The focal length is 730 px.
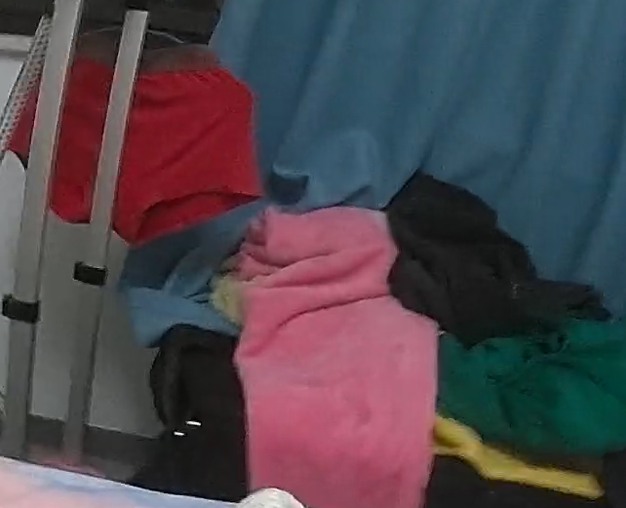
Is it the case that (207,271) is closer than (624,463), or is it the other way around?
(624,463)

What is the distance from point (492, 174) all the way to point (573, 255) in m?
0.230

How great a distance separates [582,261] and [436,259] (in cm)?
40.1

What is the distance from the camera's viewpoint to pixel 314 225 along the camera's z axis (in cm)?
109.5

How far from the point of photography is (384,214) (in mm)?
1176

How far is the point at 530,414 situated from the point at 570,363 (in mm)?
105

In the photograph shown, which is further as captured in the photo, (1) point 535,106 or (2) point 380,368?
(1) point 535,106

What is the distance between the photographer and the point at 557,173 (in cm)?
131.2

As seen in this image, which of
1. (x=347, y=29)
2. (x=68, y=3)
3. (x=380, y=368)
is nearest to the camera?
(x=68, y=3)

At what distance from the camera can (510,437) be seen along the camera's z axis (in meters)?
0.929

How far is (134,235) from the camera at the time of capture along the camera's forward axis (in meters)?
1.019

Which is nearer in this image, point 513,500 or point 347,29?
point 513,500

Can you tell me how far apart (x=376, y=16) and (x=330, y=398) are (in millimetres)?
668

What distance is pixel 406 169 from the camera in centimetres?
126.6

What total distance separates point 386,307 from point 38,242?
1.626 ft

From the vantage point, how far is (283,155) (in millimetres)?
1217

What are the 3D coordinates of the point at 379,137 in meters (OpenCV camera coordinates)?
(0.116, -0.207, 1.263)

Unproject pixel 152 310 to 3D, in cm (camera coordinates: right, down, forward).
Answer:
(-24.5, 8.2, 109.1)

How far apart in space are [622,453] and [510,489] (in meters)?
0.168

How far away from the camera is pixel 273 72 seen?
1220mm

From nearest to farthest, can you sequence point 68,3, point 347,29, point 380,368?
1. point 68,3
2. point 380,368
3. point 347,29

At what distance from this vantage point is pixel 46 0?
1299mm

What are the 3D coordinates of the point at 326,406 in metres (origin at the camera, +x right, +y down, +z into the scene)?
(0.017, 0.197, 0.929)
